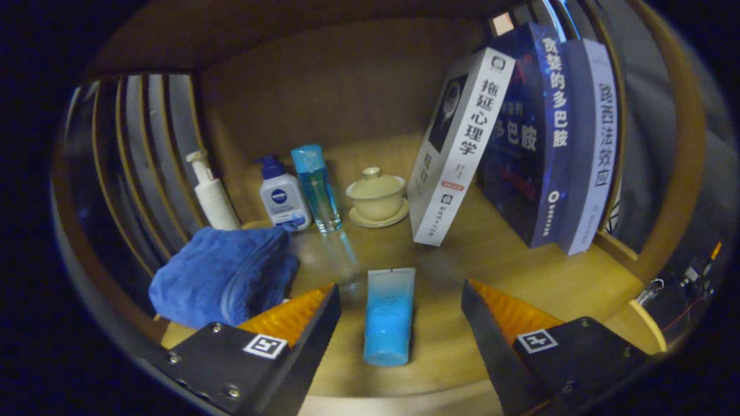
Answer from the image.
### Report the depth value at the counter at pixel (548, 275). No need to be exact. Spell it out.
Eighteen centimetres

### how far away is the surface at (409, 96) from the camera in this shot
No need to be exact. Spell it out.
Thirty-three centimetres

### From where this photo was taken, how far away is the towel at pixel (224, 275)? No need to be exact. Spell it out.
Eighteen centimetres

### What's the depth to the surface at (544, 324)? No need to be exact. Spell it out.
Seven centimetres

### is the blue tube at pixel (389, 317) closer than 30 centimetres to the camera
Yep

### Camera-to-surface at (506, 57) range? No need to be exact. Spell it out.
Fifteen centimetres

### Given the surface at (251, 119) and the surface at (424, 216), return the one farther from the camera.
The surface at (251, 119)

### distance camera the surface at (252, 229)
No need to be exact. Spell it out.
Twenty-seven centimetres

